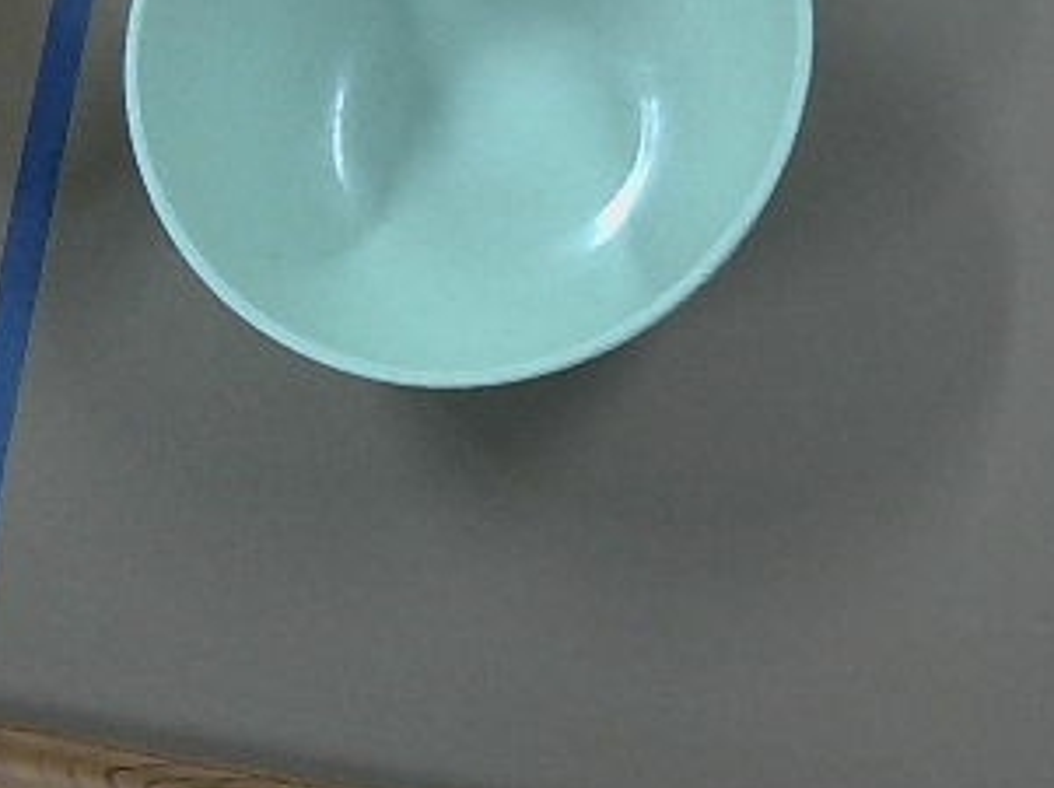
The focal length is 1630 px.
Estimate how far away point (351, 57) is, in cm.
36.2
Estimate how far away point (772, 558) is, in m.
0.346
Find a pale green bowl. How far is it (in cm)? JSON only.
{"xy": [470, 50], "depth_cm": 36.5}
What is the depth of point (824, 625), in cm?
34.2
